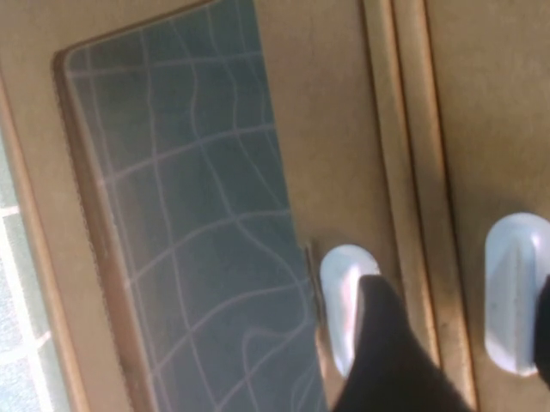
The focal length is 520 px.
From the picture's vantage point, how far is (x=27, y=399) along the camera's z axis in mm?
190

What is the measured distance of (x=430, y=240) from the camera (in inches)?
5.12

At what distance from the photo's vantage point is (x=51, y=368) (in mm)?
197

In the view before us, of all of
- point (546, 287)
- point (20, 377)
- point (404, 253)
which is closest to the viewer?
point (546, 287)

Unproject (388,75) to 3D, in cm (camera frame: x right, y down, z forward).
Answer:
(2.9, -3.3, 12.6)

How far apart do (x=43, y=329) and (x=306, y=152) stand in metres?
0.12

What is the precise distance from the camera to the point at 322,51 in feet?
0.43

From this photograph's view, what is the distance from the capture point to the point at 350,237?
0.453 ft

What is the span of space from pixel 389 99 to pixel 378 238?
0.116 ft

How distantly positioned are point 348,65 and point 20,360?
0.15 meters

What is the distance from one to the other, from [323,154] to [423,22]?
39 millimetres

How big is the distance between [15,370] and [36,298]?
0.085 feet

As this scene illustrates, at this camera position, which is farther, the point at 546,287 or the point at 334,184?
the point at 334,184

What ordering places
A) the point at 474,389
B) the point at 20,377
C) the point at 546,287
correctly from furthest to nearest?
the point at 20,377 → the point at 546,287 → the point at 474,389

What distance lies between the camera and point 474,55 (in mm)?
119

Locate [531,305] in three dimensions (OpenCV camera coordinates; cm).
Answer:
(5.8, 2.1, 11.4)

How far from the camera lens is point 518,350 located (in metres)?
0.12

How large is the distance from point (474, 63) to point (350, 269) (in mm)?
57

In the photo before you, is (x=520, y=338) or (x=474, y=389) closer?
(x=474, y=389)

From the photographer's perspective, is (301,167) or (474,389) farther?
(301,167)

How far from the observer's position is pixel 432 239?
13.0 centimetres

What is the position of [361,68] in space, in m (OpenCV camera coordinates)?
(0.023, -0.035, 0.128)

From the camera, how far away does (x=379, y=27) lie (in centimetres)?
12.5
